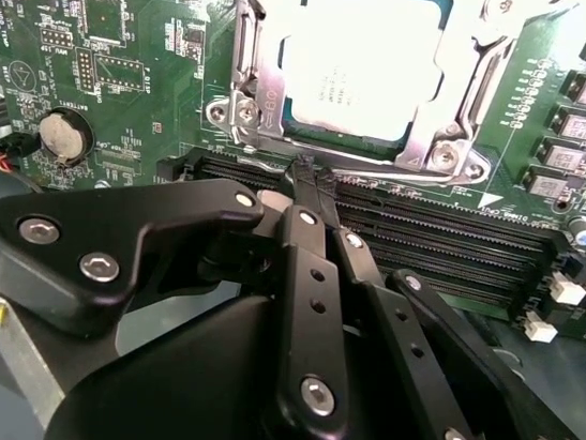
Of the point at (414, 416) and the green board at pixel (136, 27), nearest the camera position is the point at (414, 416).
The range from the camera to the point at (34, 186) is 0.17 m.
The picture puts the cpu at pixel (365, 64) at a depth of 0.13 m.
The estimated depth of the point at (553, 125) from the camera is 0.14 m.
The point at (579, 51) lies at roughly 0.13 m from the camera.
